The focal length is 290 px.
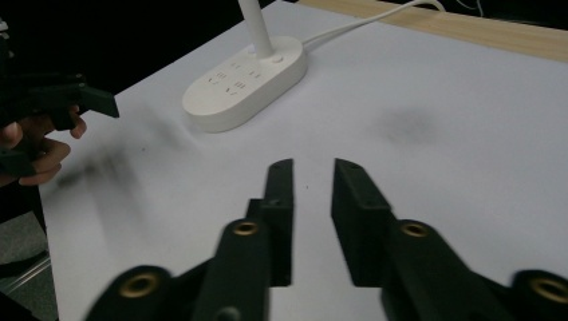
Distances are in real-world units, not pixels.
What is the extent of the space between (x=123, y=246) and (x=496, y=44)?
17.87 inches

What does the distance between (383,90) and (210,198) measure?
222mm

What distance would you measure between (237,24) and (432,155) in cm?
45.8

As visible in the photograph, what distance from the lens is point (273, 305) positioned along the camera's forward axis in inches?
8.22

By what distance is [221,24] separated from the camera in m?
0.606

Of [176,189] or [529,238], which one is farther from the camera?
[176,189]

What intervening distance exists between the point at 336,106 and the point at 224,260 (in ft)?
0.956

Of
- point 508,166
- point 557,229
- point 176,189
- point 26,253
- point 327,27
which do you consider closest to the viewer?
point 557,229

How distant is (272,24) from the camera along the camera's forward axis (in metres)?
0.523

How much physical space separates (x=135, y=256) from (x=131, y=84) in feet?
1.294

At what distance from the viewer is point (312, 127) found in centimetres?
31.9

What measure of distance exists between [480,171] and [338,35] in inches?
11.65

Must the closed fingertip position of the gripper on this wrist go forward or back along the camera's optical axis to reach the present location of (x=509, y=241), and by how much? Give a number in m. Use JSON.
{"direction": "forward", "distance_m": 0.082}

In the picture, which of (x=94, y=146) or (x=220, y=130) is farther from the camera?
(x=94, y=146)

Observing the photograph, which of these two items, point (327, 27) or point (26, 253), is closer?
point (327, 27)

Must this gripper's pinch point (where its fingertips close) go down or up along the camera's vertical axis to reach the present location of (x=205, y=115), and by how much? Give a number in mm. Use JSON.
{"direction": "up", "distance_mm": 58}

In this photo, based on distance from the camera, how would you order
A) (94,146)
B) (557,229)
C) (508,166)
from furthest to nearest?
(94,146) > (508,166) > (557,229)

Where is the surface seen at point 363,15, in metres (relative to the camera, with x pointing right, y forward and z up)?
(0.128, 0.465, 0.233)

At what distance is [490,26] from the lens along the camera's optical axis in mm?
360

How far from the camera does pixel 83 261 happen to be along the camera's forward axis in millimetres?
281

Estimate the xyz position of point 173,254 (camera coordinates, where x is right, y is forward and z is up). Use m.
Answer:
(-0.099, 0.260, -0.085)

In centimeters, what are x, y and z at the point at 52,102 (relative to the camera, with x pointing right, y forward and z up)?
(-23.1, 28.9, 5.8)

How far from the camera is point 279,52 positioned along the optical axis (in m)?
0.386

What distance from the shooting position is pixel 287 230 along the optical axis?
0.076 metres

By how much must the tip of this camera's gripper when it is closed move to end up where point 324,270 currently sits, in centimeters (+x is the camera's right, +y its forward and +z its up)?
(2.2, 10.3, -7.6)

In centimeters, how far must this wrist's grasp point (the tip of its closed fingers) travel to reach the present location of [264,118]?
24.9

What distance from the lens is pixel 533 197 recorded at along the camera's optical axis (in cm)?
20.8
